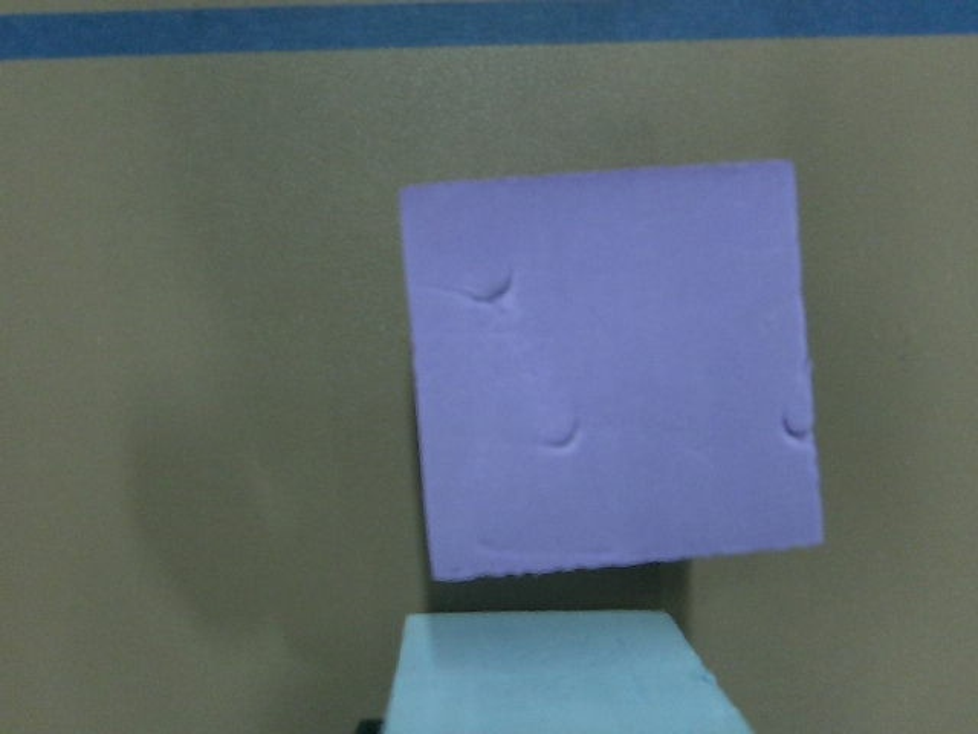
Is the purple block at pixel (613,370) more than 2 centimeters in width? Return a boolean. True
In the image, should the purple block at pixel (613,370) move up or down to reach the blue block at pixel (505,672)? Down
